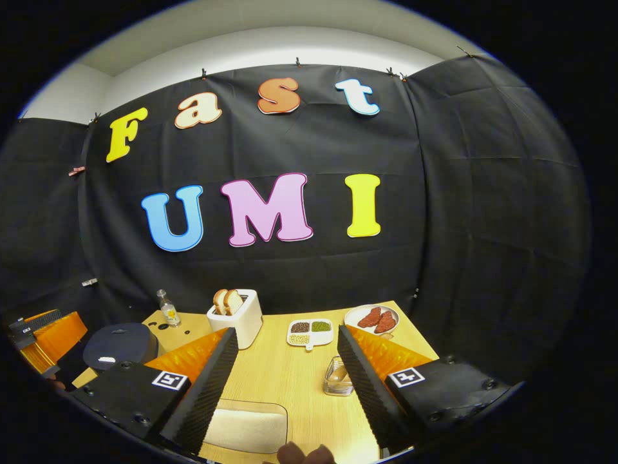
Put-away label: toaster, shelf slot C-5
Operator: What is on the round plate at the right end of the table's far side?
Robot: Reddish-brown pieces that look like meat
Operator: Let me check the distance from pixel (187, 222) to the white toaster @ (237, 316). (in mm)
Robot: 521
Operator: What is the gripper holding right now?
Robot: Nothing, it's open and empty
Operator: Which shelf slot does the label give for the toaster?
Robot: The label says the toaster goes in shelf slot C-5.
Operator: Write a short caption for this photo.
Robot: Gripper over a table with toy food
